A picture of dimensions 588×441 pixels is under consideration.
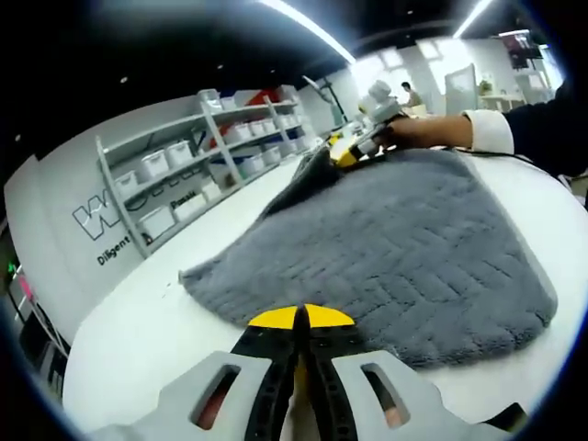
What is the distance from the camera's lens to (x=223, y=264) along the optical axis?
9.02 inches

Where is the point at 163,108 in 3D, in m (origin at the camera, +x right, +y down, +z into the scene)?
(-2.075, -1.706, 2.132)

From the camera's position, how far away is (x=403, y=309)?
0.091m

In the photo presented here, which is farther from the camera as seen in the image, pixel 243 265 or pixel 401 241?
pixel 243 265

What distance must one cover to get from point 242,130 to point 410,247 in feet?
10.077

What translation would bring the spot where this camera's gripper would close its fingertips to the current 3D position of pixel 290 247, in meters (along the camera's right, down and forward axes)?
(-0.004, -0.022, 0.074)

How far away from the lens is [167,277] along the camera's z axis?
337 mm

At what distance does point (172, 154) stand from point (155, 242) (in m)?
0.945

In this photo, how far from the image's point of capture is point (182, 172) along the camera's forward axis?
238.9cm

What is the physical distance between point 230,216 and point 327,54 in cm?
524.7

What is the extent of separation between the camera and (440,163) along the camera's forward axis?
0.650ft

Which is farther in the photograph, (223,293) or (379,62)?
(379,62)

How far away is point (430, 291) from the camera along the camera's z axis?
90mm

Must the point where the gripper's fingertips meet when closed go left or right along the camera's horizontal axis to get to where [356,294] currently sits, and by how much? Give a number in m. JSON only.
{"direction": "right", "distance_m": 0.041}

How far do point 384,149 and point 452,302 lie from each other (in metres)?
0.336

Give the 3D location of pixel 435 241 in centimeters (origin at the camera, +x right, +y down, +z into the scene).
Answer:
(10.2, 1.6, 11.8)

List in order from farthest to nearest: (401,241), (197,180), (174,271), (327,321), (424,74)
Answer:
(424,74)
(197,180)
(174,271)
(401,241)
(327,321)

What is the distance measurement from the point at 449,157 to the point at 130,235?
2.676 meters

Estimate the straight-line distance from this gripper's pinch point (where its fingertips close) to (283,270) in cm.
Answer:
4.8

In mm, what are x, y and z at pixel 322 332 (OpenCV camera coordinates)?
(12, 53, 80)

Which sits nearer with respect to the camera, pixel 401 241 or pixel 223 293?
pixel 401 241

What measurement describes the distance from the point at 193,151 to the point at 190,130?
331 mm

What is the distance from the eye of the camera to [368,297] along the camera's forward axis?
0.361 feet

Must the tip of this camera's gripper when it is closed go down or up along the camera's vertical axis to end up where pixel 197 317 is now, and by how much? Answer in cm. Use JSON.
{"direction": "down", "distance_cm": 5.7}

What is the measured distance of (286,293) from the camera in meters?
0.146

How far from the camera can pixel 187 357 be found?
0.123m

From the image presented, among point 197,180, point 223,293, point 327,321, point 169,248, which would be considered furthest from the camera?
point 197,180
